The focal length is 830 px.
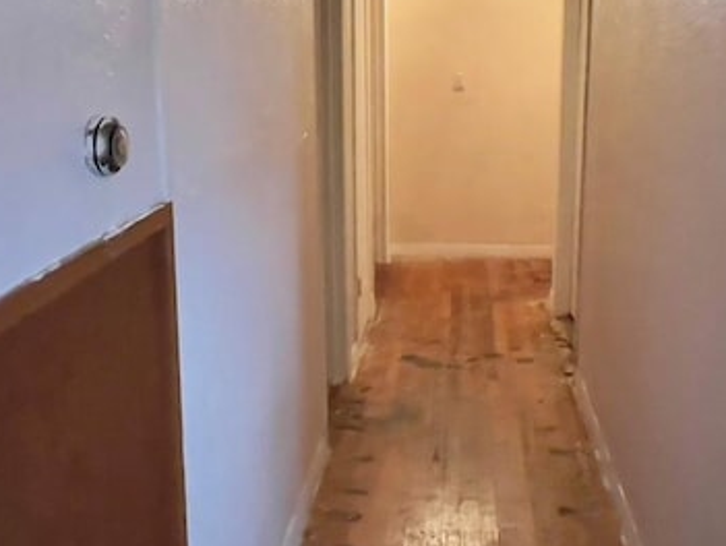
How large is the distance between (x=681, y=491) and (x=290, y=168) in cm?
127

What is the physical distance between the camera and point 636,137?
88.4 inches

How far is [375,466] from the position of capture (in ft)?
9.54

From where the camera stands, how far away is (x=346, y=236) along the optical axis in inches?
135

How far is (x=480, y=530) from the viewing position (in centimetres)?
253

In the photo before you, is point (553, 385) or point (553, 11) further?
point (553, 11)

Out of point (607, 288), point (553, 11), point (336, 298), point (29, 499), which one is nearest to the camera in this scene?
point (29, 499)

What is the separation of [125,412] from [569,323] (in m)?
3.19

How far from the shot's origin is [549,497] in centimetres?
269

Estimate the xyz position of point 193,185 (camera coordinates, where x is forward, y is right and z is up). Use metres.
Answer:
(1.48, -0.29, 0.16)

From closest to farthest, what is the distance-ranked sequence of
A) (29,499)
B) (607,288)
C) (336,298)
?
(29,499), (607,288), (336,298)

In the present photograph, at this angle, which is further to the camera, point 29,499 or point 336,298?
point 336,298

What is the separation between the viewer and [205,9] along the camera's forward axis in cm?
149

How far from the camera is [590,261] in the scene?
10.1 ft

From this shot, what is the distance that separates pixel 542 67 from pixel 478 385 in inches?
89.7

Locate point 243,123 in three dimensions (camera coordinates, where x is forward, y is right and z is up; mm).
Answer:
(1770, -253, 320)

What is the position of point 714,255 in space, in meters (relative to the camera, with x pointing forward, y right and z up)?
(1.59, 0.69, 0.03)

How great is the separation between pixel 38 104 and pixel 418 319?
341 centimetres

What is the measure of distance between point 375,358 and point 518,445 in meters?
0.96

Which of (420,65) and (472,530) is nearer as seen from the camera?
(472,530)

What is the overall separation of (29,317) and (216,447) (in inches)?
32.1

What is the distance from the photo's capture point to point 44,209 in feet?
3.15

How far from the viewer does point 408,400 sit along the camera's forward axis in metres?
3.38
